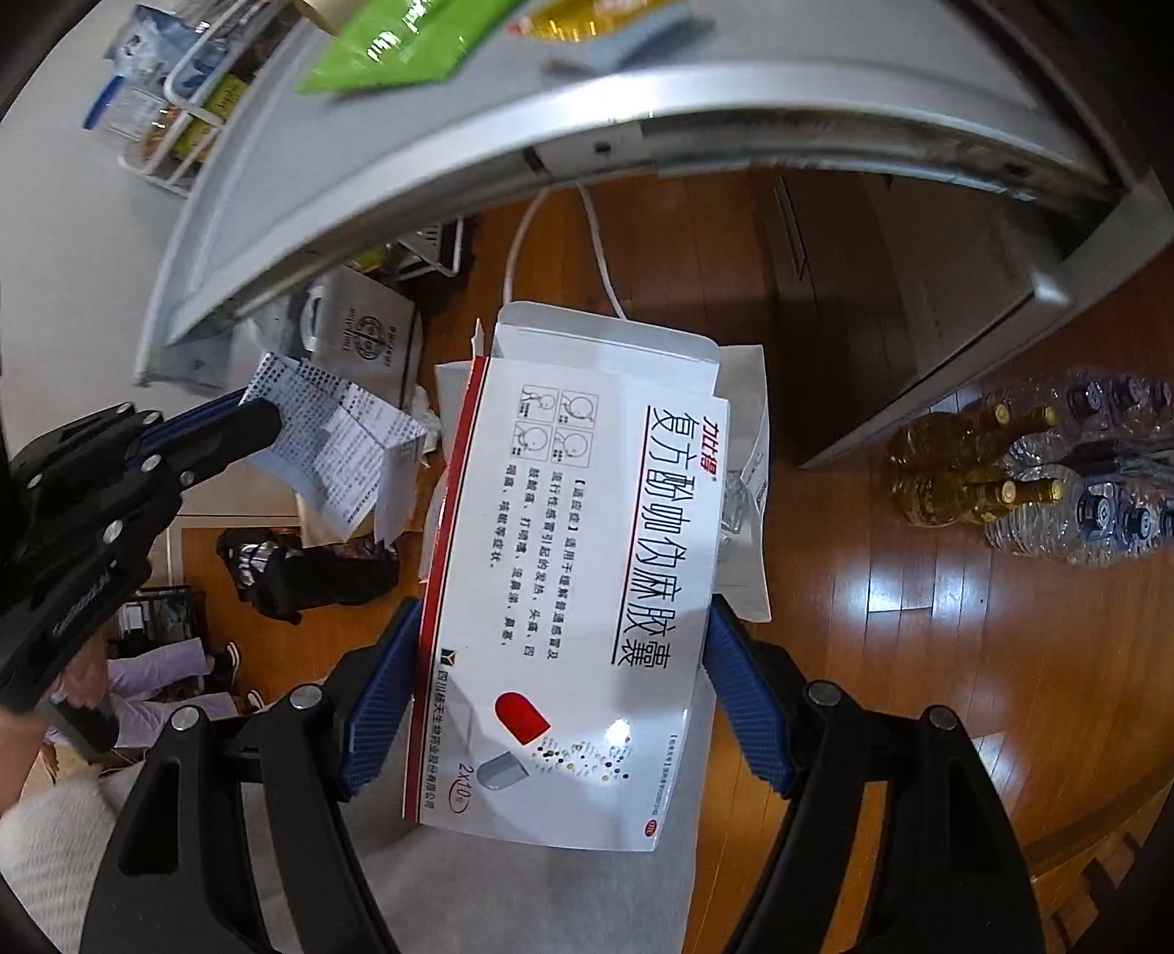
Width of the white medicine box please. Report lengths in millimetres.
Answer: 67mm
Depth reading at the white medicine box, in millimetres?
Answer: 105mm
